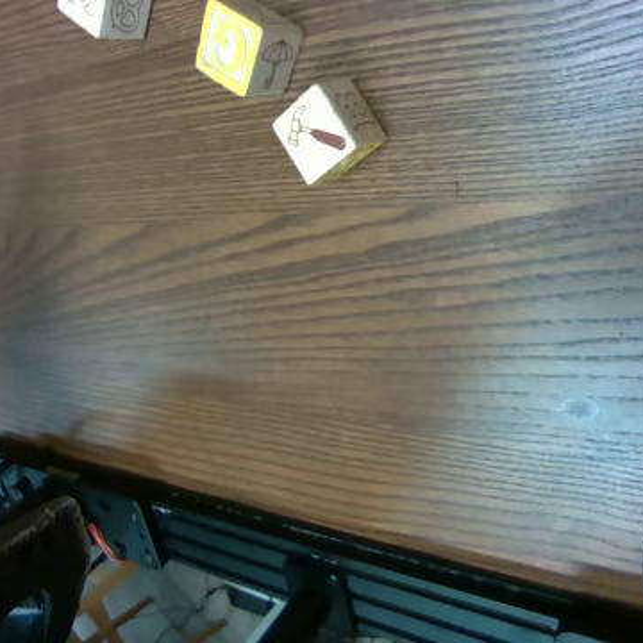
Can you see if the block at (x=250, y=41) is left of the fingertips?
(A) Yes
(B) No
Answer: A
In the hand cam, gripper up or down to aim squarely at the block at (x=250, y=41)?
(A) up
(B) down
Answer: A
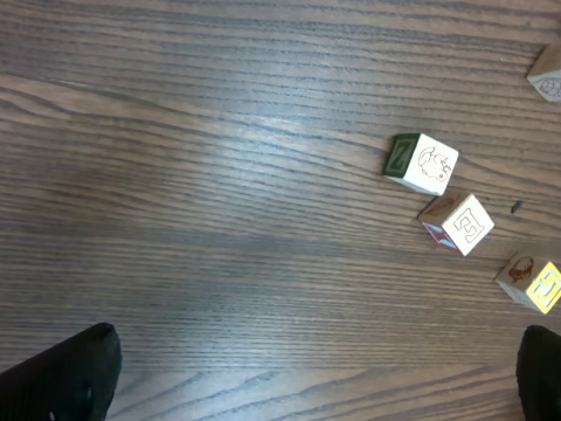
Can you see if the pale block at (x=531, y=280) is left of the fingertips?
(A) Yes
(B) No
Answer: B
